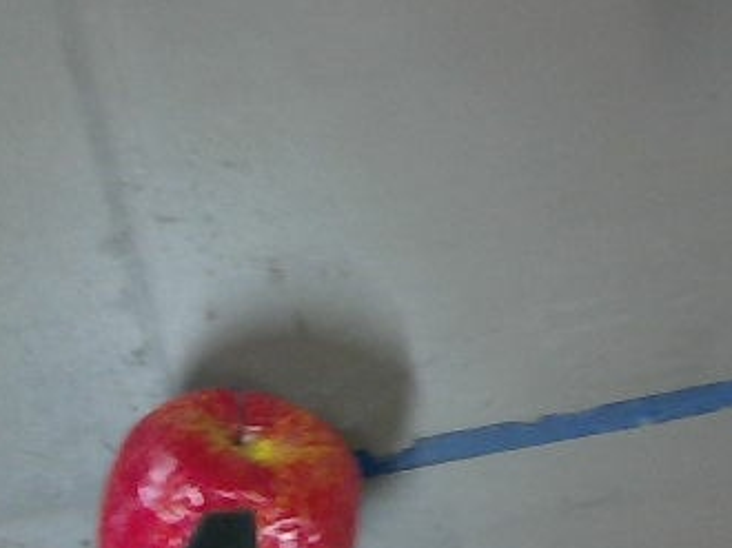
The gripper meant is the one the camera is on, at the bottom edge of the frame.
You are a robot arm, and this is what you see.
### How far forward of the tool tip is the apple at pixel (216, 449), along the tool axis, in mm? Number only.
145

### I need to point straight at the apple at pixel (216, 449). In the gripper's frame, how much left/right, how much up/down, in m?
left: 0.095 and down: 0.043

